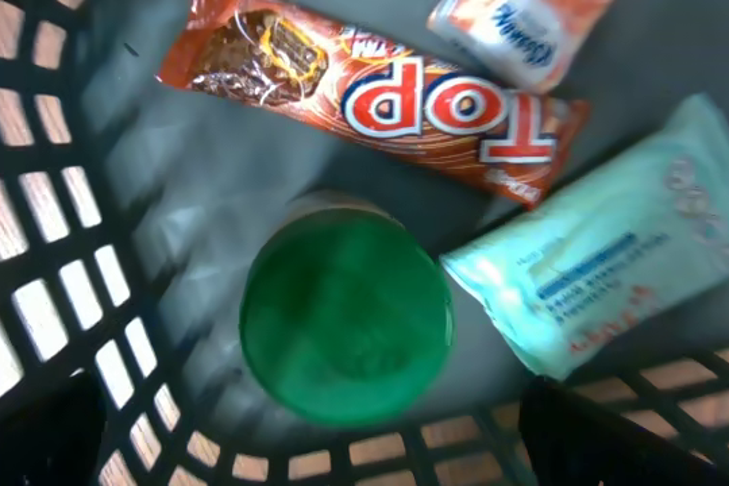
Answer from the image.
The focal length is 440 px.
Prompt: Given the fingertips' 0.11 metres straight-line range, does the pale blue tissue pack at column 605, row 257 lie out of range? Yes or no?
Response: yes

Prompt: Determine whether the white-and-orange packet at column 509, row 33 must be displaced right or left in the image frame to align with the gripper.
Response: left

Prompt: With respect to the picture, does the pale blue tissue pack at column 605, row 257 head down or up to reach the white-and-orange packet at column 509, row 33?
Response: up

